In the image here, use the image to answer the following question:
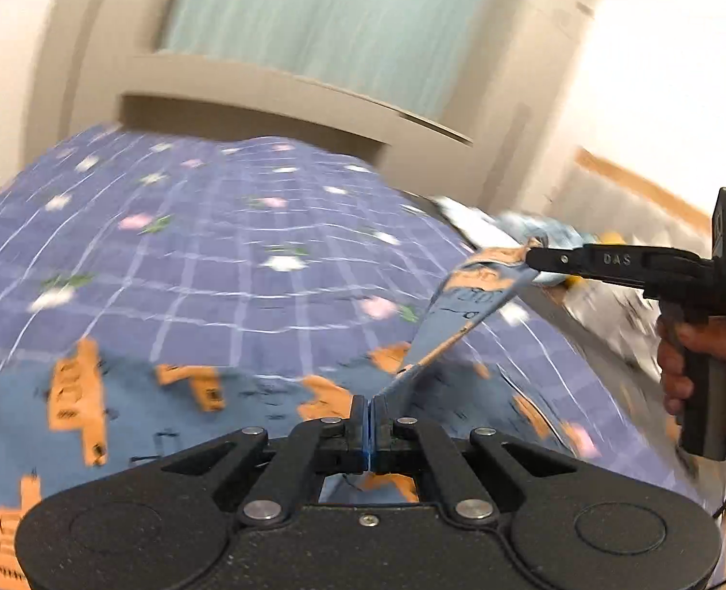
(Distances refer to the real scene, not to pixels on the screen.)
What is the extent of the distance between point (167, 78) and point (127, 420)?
1.701 metres

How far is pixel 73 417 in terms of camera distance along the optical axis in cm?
17.3

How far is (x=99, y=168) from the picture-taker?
592 millimetres

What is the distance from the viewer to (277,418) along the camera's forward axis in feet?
0.797

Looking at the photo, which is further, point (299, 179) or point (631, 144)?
point (631, 144)

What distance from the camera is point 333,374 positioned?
0.314 m

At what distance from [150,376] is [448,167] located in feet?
6.714

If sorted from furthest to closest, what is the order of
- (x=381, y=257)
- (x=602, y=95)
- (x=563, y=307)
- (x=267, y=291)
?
(x=602, y=95)
(x=563, y=307)
(x=381, y=257)
(x=267, y=291)

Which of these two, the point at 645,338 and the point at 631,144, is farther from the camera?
the point at 631,144

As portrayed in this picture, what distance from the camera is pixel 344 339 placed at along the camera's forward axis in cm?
36.2

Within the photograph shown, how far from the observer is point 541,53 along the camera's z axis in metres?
1.695

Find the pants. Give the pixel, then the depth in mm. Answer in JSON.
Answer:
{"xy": [76, 396], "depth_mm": 185}

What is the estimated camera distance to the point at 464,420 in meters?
0.291

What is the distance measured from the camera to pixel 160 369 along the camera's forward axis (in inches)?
9.18

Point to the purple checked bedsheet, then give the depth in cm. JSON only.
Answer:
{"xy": [219, 237], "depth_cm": 48.8}

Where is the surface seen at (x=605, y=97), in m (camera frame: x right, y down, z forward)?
(1.493, -1.265, 1.627)

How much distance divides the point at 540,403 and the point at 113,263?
20.51 inches

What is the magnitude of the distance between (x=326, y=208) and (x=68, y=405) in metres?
0.593

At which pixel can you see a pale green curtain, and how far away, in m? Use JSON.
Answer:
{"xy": [316, 29], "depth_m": 1.720}

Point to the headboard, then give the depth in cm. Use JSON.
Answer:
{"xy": [278, 111], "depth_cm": 154.8}

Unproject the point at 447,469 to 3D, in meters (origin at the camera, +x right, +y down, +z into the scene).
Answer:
(0.018, 0.038, 0.071)
